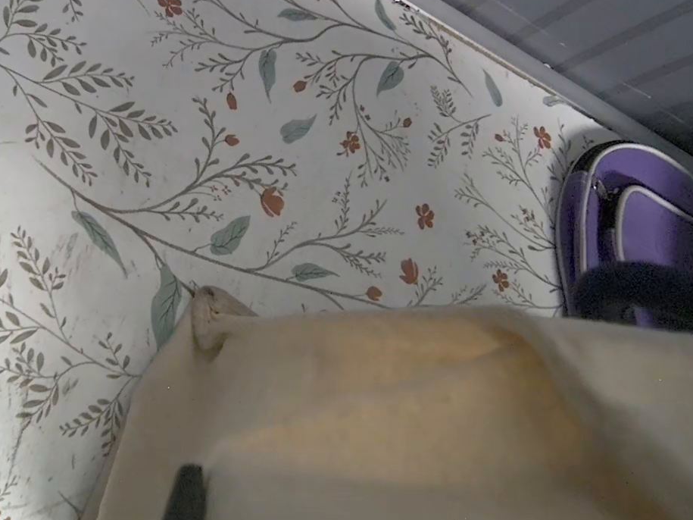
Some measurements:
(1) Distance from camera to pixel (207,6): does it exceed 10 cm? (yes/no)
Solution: yes
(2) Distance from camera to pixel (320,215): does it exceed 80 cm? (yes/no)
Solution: no
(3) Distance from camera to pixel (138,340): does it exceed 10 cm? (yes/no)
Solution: yes
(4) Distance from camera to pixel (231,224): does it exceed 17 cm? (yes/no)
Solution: yes
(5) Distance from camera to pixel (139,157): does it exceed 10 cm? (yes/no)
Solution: yes
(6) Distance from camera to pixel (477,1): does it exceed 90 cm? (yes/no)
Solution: no
